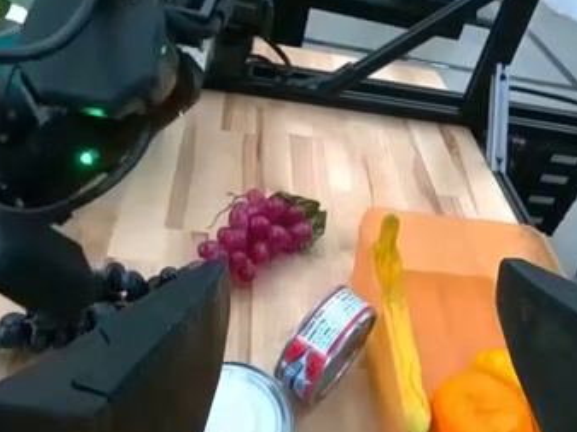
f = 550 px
the banana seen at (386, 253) forward distance from tips along the gripper's pointing direction: 33.4cm
fingertip-to-banana lateral offset: Right: 4.9cm
